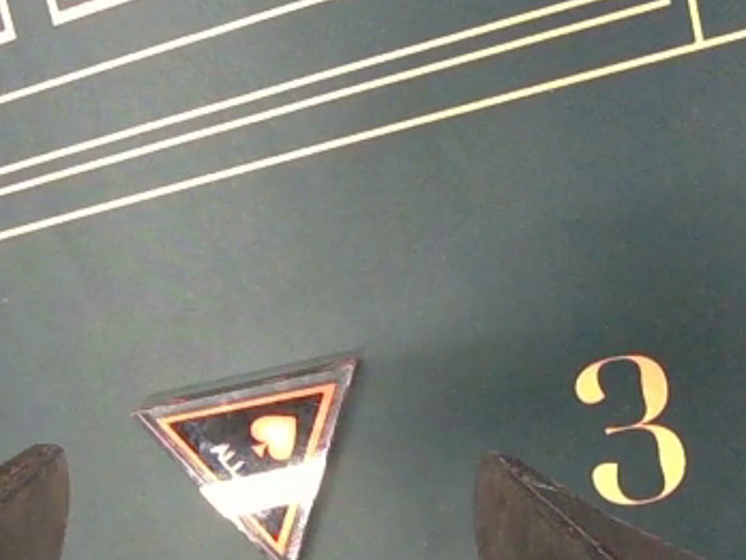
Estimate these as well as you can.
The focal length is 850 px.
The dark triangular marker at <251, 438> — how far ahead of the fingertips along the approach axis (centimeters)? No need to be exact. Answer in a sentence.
Measured along the approach axis, the fingertips are short of the dark triangular marker at <251, 438> by 7 centimeters.
